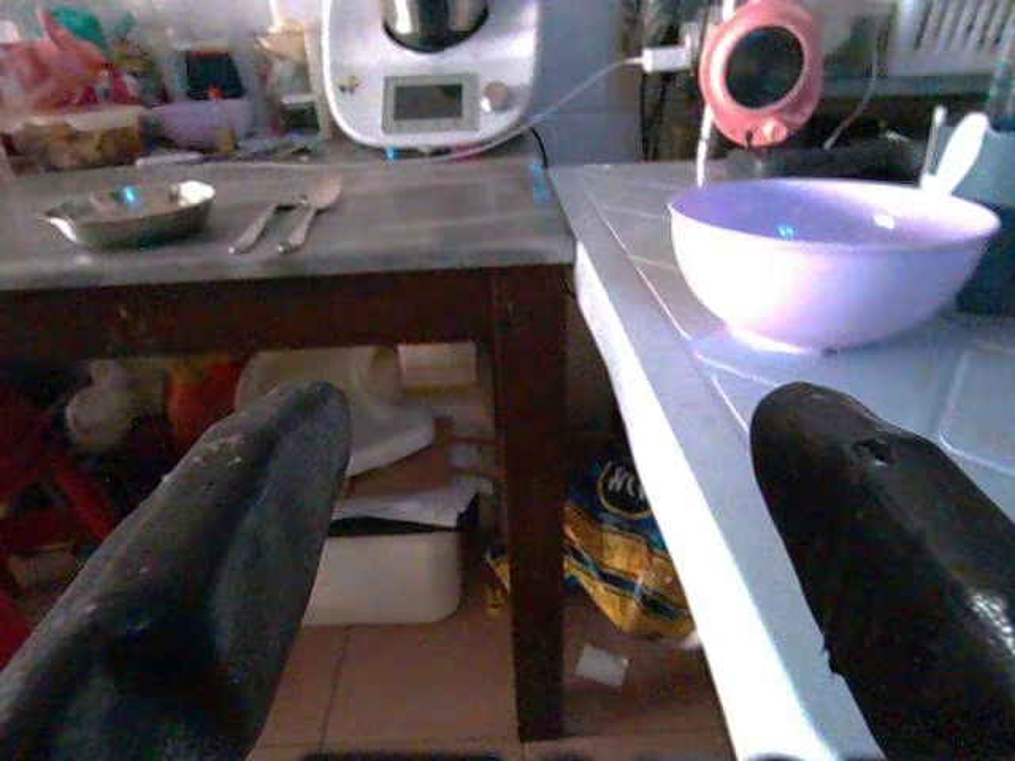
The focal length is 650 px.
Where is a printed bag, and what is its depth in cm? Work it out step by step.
Location: (612, 549)
Opposite edges: (582, 477), (644, 635)
Apparent size = √((644 − 582)² + (635 − 477)²) = 170 px
Real size ≈ 23.8 cm
Distance = focal length × real size / apparent size = 650 × 23.8 / 170 = 91.0 cm
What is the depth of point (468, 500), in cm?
93.0
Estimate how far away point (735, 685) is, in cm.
17.7
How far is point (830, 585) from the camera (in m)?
0.078
